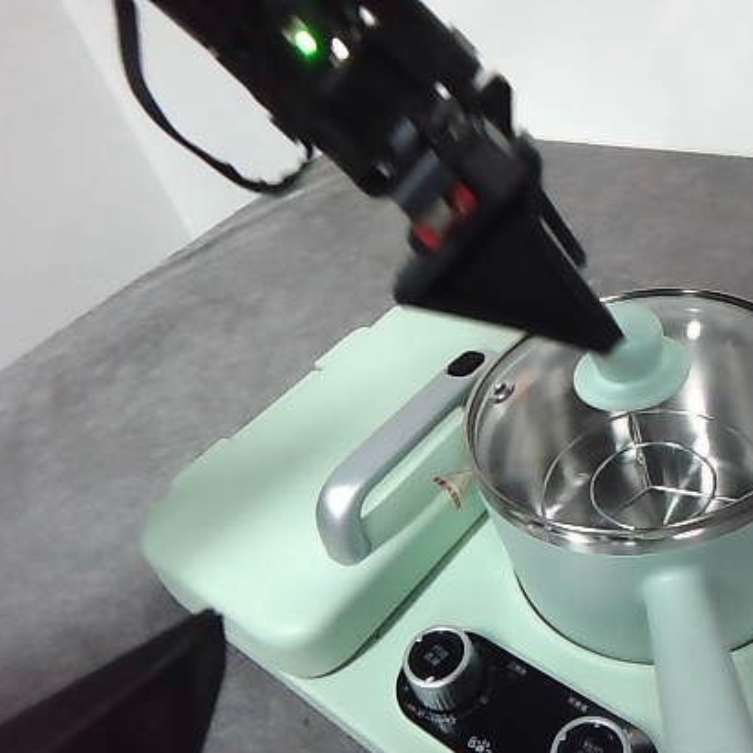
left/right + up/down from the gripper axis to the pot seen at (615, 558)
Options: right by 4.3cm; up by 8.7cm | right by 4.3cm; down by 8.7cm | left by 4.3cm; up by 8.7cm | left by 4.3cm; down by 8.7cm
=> right by 4.3cm; down by 8.7cm
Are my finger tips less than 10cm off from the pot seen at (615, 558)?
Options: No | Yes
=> No
